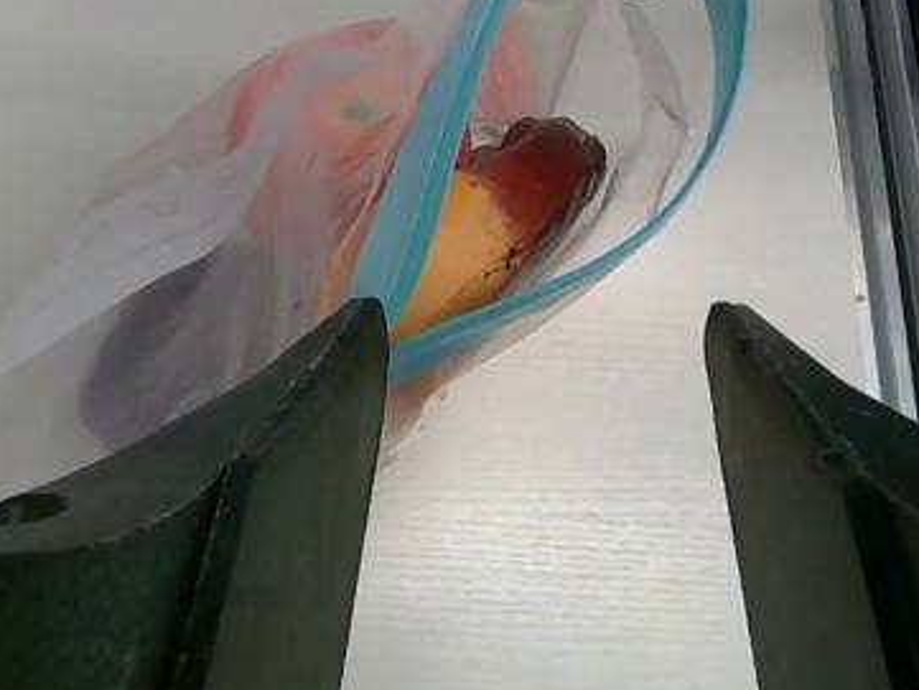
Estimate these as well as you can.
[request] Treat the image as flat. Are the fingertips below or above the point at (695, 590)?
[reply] Above
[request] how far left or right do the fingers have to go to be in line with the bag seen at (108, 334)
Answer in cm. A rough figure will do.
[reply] Left 17 cm
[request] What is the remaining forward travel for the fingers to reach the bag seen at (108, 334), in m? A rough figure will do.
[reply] Around 0.12 m
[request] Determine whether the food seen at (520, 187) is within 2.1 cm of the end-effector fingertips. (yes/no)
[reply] No
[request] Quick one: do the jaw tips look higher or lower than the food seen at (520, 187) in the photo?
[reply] Lower
